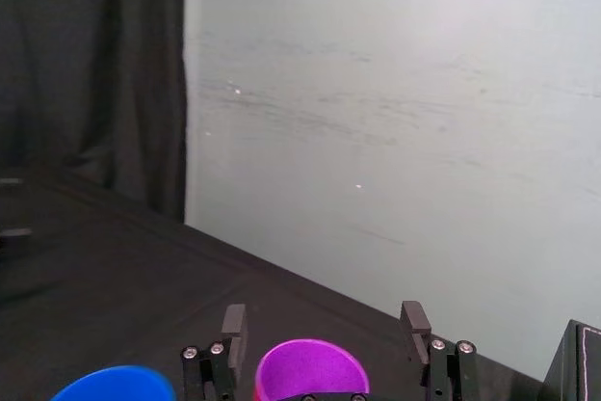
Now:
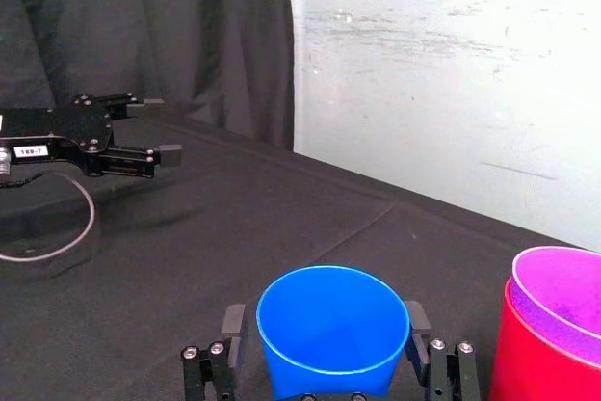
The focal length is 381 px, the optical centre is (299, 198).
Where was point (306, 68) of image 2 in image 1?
[199, 130]
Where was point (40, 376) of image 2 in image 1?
out of view
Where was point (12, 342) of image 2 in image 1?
out of view
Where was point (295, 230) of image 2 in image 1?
[148, 304]
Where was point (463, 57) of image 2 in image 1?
[331, 136]
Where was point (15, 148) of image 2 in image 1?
out of view
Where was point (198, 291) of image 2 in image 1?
[32, 375]
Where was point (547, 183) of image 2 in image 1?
[397, 247]
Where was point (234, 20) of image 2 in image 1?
[127, 81]
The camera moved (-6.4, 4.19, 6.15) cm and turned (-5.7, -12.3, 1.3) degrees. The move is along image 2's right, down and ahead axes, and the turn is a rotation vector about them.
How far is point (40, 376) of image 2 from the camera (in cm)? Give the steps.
Same point in image 1: out of view, so can't triangulate
Estimated depth: about 22.2 cm
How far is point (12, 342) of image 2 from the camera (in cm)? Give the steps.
Same point in image 1: out of view, so can't triangulate
Estimated depth: about 24.4 cm
